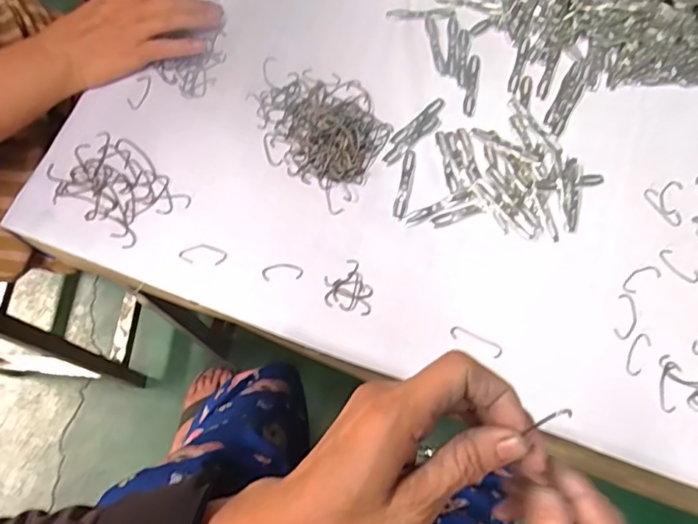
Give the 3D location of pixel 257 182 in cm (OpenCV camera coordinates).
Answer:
(-8.1, -7.1, 47.0)

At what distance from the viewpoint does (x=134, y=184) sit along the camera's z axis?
0.463 meters

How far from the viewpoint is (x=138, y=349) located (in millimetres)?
1170

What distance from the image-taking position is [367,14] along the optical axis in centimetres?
53.1

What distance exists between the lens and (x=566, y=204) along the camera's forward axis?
0.465 m

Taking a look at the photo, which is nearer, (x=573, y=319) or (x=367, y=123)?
(x=573, y=319)

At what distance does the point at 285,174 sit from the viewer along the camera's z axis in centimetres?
47.2

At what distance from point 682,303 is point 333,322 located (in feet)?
0.962

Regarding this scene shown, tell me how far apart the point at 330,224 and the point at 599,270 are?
234mm

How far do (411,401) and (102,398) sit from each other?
1117 mm

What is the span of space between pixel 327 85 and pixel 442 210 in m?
0.165

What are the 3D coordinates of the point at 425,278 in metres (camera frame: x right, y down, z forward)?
(0.064, 0.014, 0.444)

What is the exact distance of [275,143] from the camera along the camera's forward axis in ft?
1.576

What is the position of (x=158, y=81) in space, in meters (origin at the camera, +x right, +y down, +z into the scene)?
(-0.180, -0.171, 0.500)

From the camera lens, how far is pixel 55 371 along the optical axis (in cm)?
107.3

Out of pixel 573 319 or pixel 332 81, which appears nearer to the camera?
pixel 573 319

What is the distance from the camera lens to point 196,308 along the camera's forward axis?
0.441m

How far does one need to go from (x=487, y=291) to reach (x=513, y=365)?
6.4cm

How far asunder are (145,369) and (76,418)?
17.1 centimetres

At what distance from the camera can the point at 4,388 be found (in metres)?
1.143

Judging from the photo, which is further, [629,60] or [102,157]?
[629,60]

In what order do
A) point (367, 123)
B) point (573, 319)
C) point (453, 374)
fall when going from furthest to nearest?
point (367, 123)
point (573, 319)
point (453, 374)

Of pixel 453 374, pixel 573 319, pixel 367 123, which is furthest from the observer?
pixel 367 123
